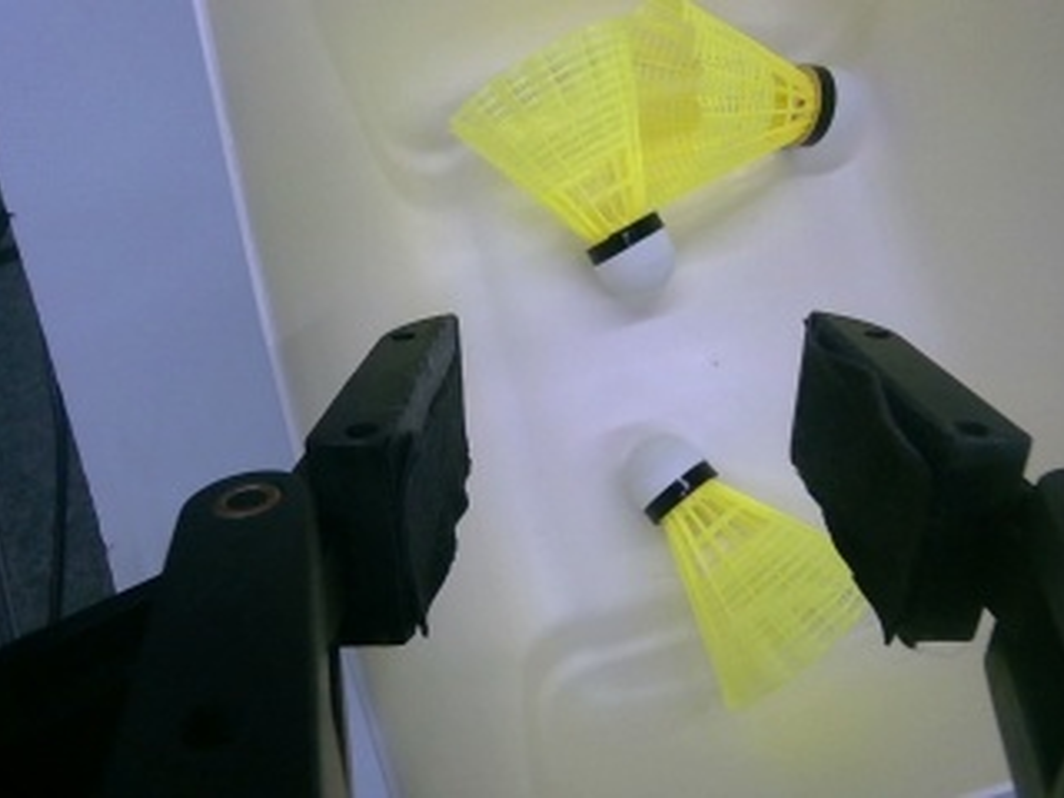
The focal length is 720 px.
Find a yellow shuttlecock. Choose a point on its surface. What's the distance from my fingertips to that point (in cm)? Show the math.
Where the fingertips would meet: at (613, 368), depth ≈ 10.8 cm
Yellow shuttlecock: at (766, 573), depth ≈ 21.7 cm
Ahead = object depth − fingertip depth = 21.7 − 10.8 = 10.9 cm
Right of the fingertips ≈ 5.1 cm
Down from the fingertips ≈ 5.7 cm
Distance = √(ahead² + right² + down²) = √(10.9² + 5.1² + 5.7²) = 13.3 cm
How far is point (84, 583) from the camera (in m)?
0.87
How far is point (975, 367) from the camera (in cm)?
26.0
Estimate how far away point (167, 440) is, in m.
0.25
